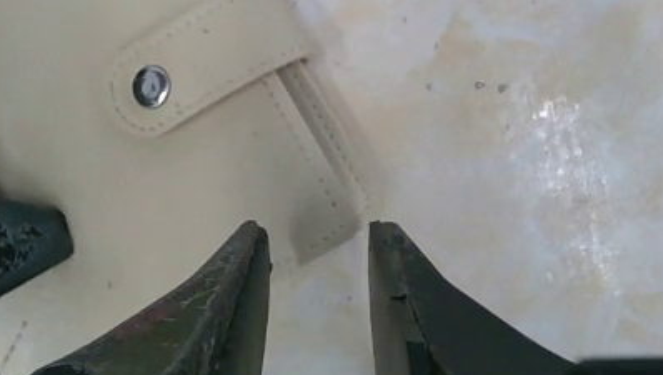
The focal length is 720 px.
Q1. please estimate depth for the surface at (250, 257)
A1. 12.3 centimetres

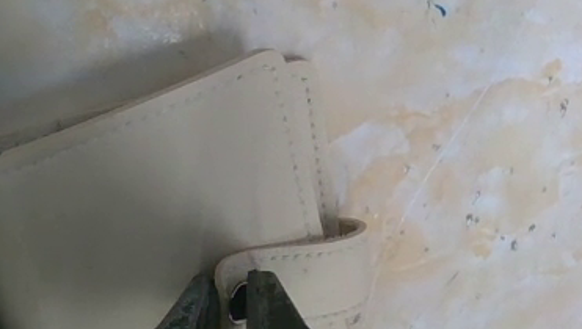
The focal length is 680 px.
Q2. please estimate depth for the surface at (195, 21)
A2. 14.4 centimetres

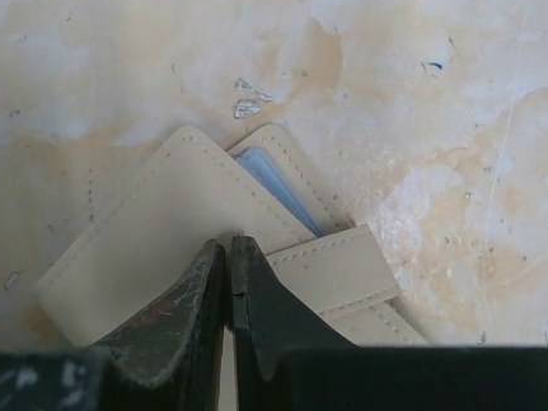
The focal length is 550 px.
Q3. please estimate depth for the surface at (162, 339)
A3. 8.2 centimetres

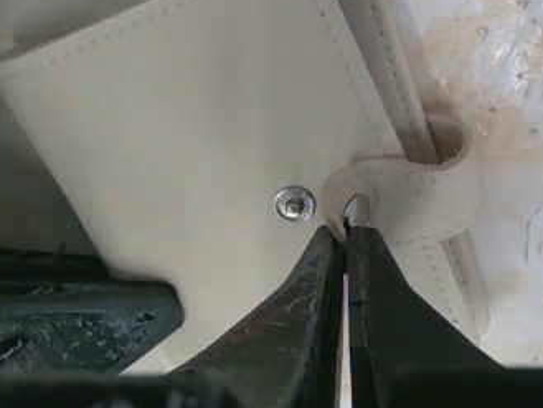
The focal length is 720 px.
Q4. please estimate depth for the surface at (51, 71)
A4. 14.9 centimetres

